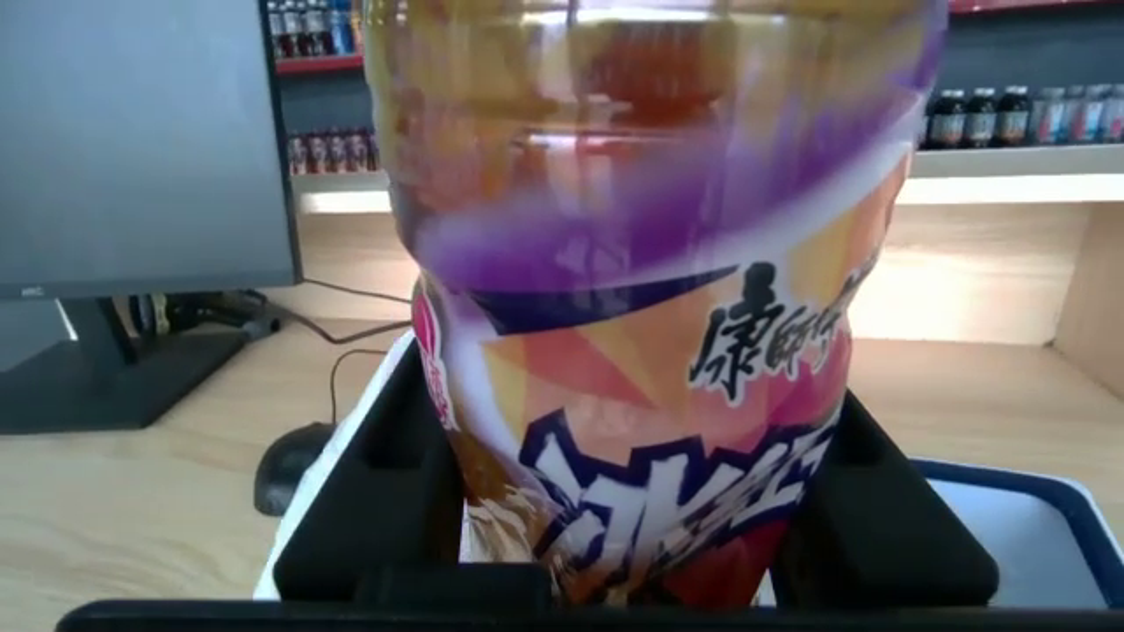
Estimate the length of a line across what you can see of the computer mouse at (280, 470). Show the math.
True size ≈ 6.8 cm
Endpoints: (258, 508), (309, 425)
Size in the image = √((309 - 258)² + (508 - 425)²) = 97 px
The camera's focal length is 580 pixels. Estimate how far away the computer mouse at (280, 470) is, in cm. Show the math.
Distance from the camera = focal length × true size / size in the image = 580 × 6.8 / 97 = 40.7 cm
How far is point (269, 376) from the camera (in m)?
0.603
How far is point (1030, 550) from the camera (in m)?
0.253
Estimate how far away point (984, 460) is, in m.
0.407
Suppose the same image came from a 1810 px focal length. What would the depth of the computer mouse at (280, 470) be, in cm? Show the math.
Distance from the camera = focal length × true size / size in the image = 1810 × 6.8 / 97 = 126.9 cm
